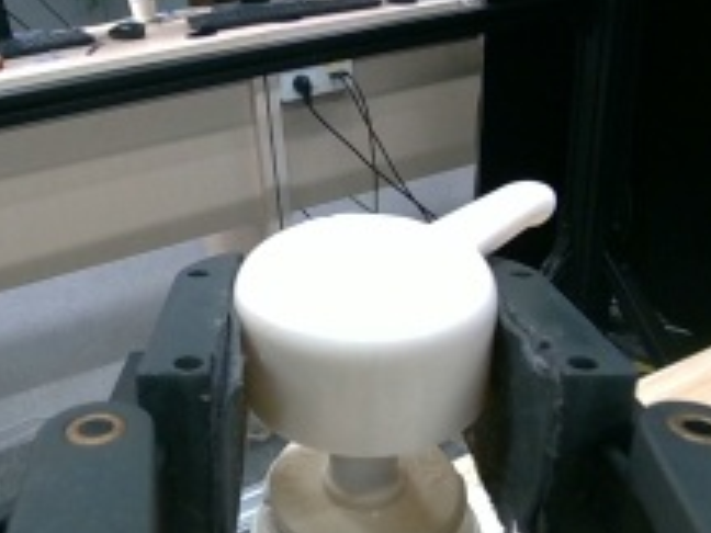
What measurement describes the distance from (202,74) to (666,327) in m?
1.03

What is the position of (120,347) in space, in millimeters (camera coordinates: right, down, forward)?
(-609, 208, 1803)

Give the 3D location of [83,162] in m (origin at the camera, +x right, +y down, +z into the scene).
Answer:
(-0.546, -0.208, 1.393)

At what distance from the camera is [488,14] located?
1.16 meters

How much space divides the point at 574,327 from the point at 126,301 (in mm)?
2037

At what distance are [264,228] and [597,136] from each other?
75.3 centimetres

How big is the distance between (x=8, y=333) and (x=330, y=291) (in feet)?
6.68

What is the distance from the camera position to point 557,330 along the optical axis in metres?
0.09

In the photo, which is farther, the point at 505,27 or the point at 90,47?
the point at 90,47

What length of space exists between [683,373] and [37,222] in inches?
48.62

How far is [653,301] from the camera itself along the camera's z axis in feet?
4.79

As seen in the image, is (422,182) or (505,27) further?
(422,182)

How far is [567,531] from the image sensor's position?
0.08 metres

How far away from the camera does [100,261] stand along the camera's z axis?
1.49 m

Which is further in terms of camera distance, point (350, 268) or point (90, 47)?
point (90, 47)

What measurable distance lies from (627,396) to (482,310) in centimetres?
1.9

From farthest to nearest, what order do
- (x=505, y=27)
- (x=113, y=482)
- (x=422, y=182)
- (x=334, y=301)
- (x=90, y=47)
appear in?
(x=422, y=182)
(x=90, y=47)
(x=505, y=27)
(x=334, y=301)
(x=113, y=482)

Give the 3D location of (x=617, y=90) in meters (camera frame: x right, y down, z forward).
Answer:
(0.454, -0.308, 1.285)

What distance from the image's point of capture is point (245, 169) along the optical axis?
5.184ft

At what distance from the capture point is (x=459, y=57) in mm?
1710

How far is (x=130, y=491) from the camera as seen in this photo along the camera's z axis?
61mm

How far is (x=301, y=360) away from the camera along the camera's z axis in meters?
0.09

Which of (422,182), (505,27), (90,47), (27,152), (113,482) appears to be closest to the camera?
(113,482)
